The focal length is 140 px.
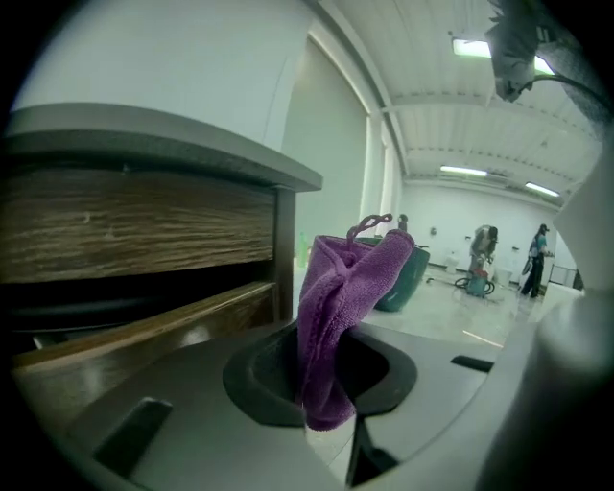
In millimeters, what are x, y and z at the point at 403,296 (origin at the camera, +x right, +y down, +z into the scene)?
(887, 485, 1218)

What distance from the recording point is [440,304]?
149.9cm

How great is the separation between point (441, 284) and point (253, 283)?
3496 mm

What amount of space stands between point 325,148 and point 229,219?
1.25 metres

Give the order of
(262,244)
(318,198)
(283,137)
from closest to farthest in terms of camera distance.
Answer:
(262,244)
(283,137)
(318,198)

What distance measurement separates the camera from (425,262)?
3.438ft

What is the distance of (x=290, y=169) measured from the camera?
8.8 centimetres

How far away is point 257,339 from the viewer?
72 mm

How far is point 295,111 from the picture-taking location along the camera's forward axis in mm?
724

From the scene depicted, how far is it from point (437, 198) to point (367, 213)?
3.31 meters

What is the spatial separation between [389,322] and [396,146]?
357.9 cm

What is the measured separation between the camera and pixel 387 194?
2.75 m

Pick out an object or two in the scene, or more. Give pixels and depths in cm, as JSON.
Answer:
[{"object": "cloth", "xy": [341, 287], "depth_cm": 8.1}]

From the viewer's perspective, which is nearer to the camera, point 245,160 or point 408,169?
point 245,160

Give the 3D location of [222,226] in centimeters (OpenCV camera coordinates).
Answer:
(-5.6, -1.2, 8.2)

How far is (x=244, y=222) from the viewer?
0.307 feet

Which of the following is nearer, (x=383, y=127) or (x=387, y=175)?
(x=383, y=127)

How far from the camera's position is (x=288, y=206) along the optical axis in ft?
0.38
